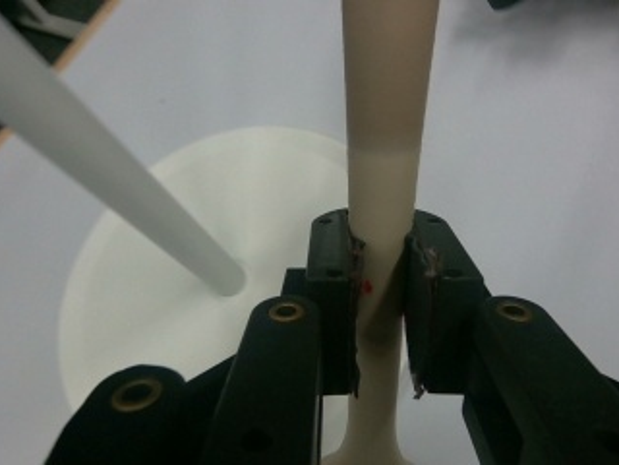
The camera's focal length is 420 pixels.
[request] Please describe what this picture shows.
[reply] The picture shows a black gripper holding a cream-coloured, rod-like object that flares at its lower end, beside a white rod and a round white disc on a pale surface.
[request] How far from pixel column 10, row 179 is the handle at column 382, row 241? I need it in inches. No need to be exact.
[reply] 14 in
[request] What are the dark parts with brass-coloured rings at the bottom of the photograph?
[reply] They are the fingers of a gripper.
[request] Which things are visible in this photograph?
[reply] A black gripper, a cream-coloured rod-like object, a white rod, a round white disc and a pale surface are visible.
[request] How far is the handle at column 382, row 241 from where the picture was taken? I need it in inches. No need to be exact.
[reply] 4 in
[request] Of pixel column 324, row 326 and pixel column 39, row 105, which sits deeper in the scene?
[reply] pixel column 39, row 105
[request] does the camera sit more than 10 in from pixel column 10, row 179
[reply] yes
